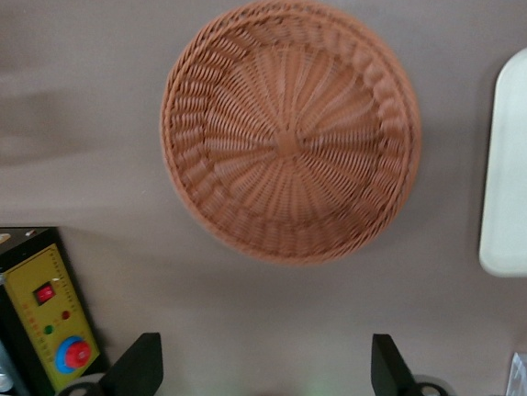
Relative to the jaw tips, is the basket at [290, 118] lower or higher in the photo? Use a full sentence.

In the photo, the basket at [290, 118] appears higher than the jaw tips.

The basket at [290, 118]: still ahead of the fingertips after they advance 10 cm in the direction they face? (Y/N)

Y

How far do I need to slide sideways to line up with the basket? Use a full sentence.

Laterally, the basket lies away from the gripper tips by 0.7 cm to the right.

